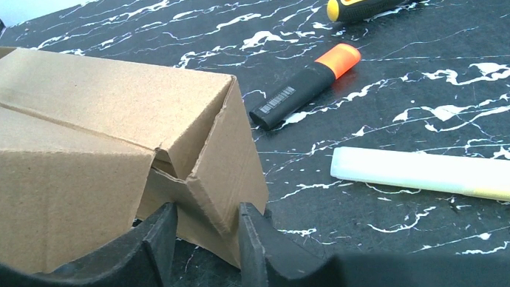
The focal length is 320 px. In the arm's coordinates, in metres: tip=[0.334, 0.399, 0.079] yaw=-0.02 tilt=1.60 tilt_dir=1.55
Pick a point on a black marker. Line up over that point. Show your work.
Black marker: pixel (304, 86)
Spot straight below the gripper: (205, 208)
Error right in the picture ≈ 0.069 m
Error up in the picture ≈ 0.131 m
Picture right, in the arm's axes = (cos(yaw), sin(yaw)) = (cos(-0.02), sin(-0.02)) = (1.000, -0.020)
Picture up, in the arm's axes = (-sin(yaw), cos(yaw)) = (0.020, 1.000)
Move = error right × picture right + error up × picture up = 0.069 × (1.000, -0.020) + 0.131 × (0.020, 1.000) = (0.072, 0.130) m
New position = tip + move = (0.334, 0.399) + (0.072, 0.130) = (0.406, 0.529) m
Length of the move = √(0.072² + 0.130²) = 0.149 m
Already lined up (within 0.02 m)? 0.149 ≥ 0.02, so no
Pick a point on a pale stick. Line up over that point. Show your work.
Pale stick: pixel (433, 174)
Spot straight below the gripper: (205, 208)
Error right in the picture ≈ 0.127 m
Error up in the picture ≈ 0.034 m
Picture right, in the arm's axes = (cos(yaw), sin(yaw)) = (cos(-0.02), sin(-0.02)) = (1.000, -0.020)
Picture up, in the arm's axes = (-sin(yaw), cos(yaw)) = (0.020, 1.000)
Move = error right × picture right + error up × picture up = 0.127 × (1.000, -0.020) + 0.034 × (0.020, 1.000) = (0.128, 0.031) m
New position = tip + move = (0.334, 0.399) + (0.128, 0.031) = (0.462, 0.430) m
Length of the move = √(0.128² + 0.031²) = 0.132 m
Already lined up (within 0.02 m)? 0.132 ≥ 0.02, so no
